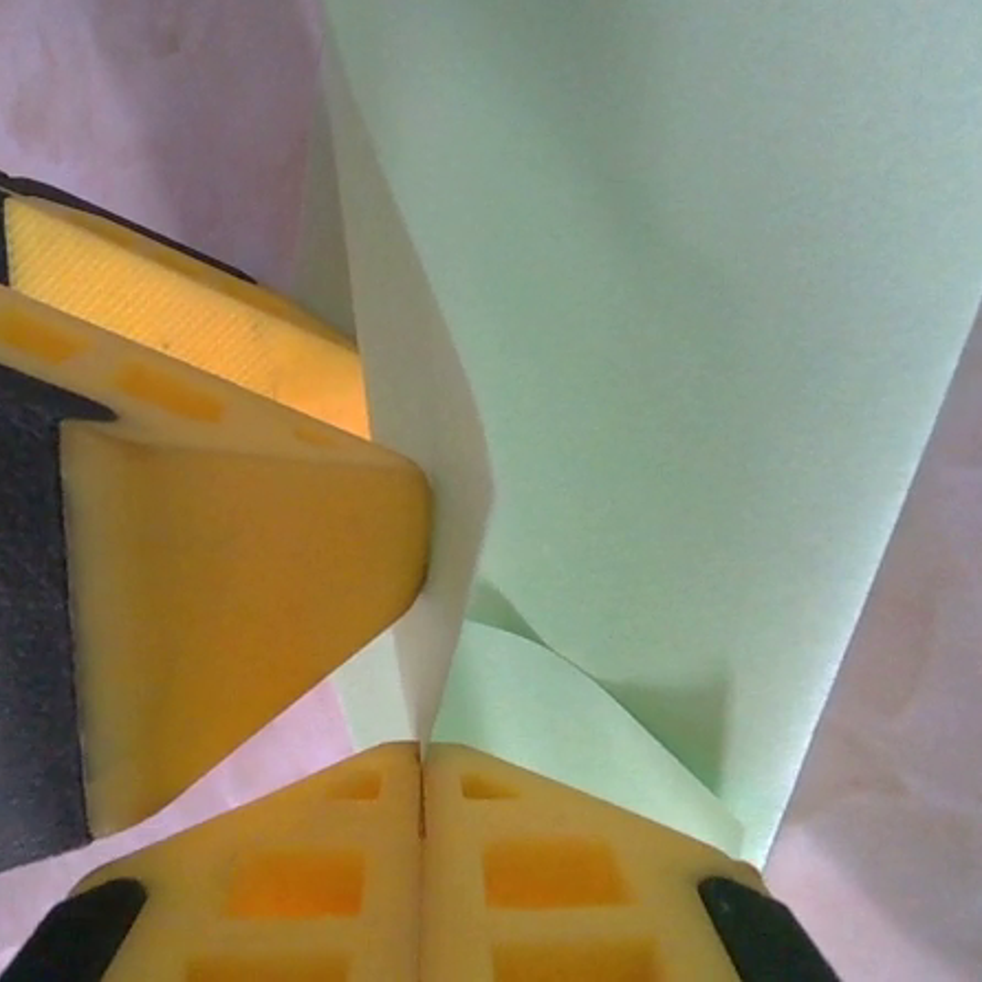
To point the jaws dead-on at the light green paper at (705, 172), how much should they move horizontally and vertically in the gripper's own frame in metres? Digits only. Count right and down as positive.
(+0.030, -0.061)
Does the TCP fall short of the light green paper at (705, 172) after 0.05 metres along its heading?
No.
